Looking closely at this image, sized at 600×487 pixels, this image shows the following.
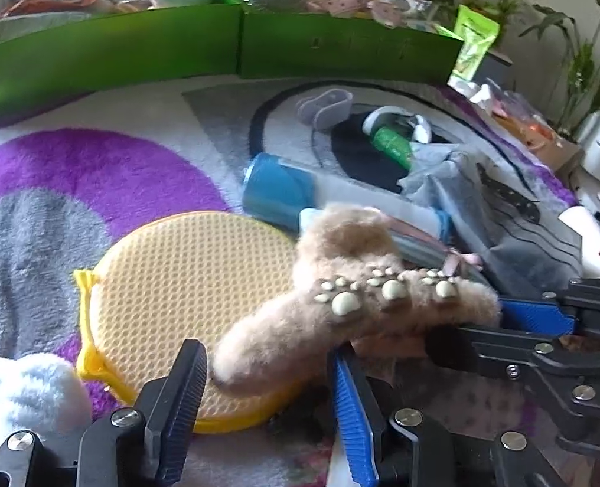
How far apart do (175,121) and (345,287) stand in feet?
0.65

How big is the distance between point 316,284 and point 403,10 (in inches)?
17.16

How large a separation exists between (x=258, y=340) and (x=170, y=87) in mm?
257

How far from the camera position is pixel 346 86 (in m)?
0.33

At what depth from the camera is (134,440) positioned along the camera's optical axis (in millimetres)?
65

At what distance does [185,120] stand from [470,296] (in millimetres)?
223

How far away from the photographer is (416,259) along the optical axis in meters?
0.15

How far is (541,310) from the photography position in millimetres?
132

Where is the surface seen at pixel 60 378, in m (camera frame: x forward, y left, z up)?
(0.093, 0.076, -0.043)

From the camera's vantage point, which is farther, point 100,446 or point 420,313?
point 420,313

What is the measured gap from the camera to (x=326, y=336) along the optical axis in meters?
0.11

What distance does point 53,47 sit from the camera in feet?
0.70

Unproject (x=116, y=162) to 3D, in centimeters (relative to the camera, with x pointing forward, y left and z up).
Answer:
(20.8, 11.7, 5.3)

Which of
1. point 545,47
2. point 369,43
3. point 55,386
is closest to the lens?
point 55,386

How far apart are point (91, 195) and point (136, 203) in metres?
0.03

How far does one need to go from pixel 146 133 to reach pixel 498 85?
4.884 feet

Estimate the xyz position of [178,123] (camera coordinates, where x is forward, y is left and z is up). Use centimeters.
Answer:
(24.5, 8.8, 8.9)

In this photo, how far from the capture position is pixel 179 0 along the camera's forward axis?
0.947 ft

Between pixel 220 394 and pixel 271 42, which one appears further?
pixel 271 42

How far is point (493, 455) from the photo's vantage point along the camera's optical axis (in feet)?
0.21

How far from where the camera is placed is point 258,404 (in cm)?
12.1

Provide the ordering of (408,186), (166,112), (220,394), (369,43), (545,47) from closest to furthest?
(220,394)
(408,186)
(166,112)
(369,43)
(545,47)

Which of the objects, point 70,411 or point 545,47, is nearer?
point 70,411
